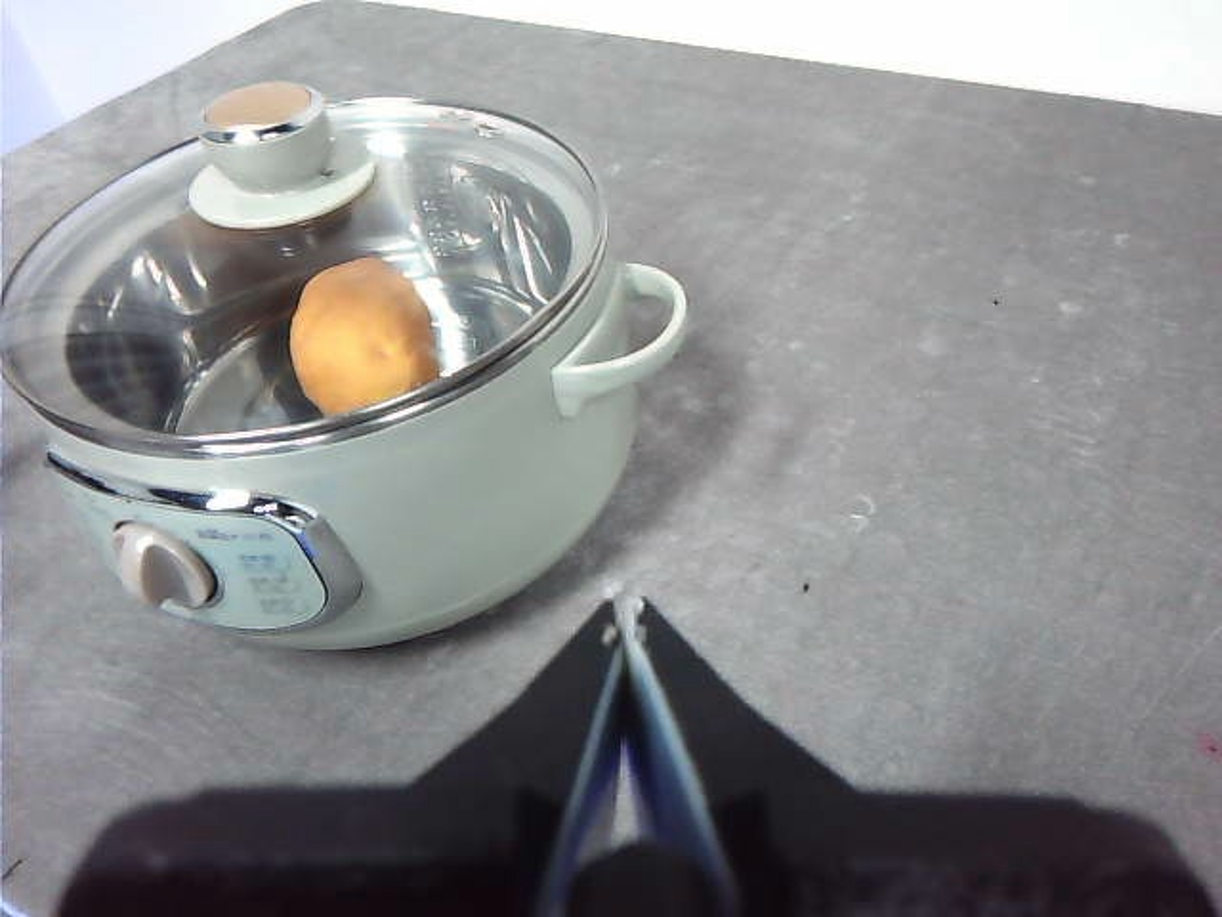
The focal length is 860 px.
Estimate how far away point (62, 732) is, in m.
0.358
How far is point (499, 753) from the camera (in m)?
0.084
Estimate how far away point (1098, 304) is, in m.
0.498
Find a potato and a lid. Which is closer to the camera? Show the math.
Potato: pixel (365, 335), depth ~ 36.4 cm
Lid: pixel (480, 213), depth ~ 42.0 cm
Comparison: 36.4 < 42.0
Answer: potato
